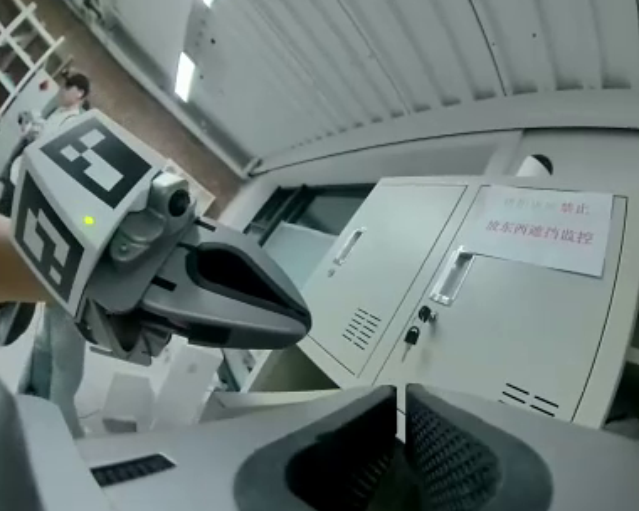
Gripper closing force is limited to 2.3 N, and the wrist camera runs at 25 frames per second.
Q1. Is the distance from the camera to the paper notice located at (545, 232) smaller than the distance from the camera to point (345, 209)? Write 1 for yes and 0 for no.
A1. 1

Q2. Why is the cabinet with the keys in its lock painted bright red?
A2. It isn't red; it's pale grey or off-white.

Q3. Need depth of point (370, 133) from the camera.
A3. Maybe 2.05 m.

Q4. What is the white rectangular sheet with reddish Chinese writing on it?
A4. A paper notice

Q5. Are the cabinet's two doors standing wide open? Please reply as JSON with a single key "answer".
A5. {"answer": "no"}

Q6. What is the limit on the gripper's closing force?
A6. 2.3 N

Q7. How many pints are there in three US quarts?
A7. Three US quarts equal six US pints.

